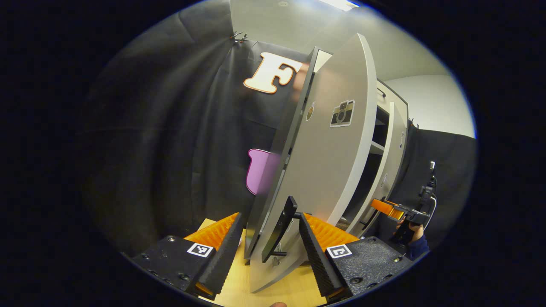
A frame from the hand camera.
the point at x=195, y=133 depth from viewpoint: 0.548 meters
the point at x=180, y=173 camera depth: 0.500 meters
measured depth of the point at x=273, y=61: 0.590 meters
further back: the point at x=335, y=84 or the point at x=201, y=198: the point at x=201, y=198
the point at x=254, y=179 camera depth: 0.677 meters
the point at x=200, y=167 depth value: 0.601 meters
